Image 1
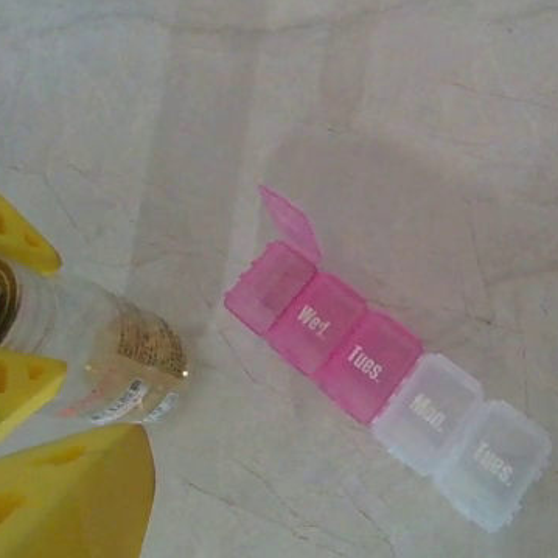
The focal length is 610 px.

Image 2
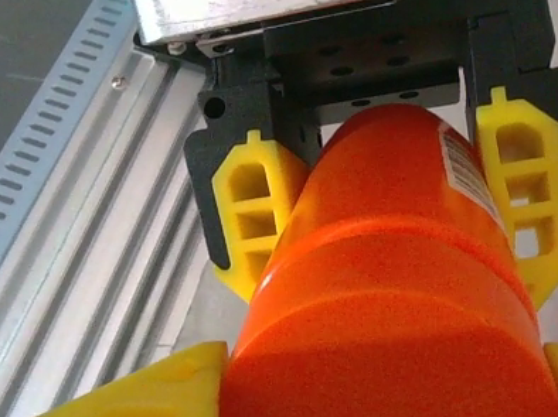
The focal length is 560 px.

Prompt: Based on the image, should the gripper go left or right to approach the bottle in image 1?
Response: Left

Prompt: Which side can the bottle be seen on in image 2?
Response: Right

